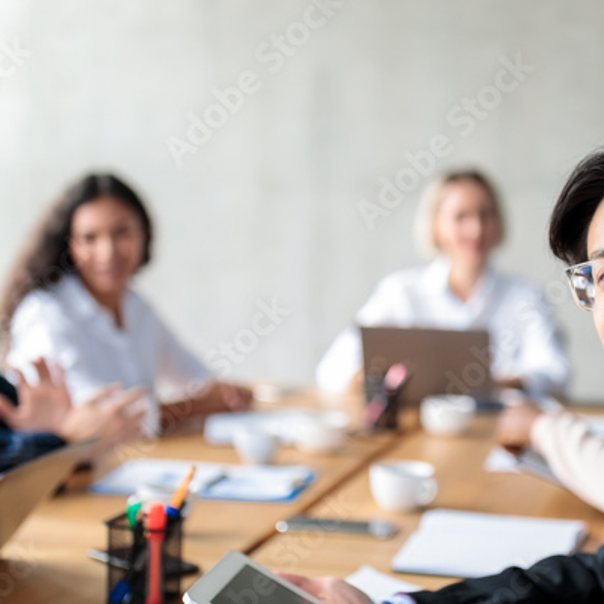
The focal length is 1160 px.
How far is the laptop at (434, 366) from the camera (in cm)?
324.0
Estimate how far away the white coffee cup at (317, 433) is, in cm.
274.6
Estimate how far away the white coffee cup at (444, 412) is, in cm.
299.1
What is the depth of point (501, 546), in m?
1.950
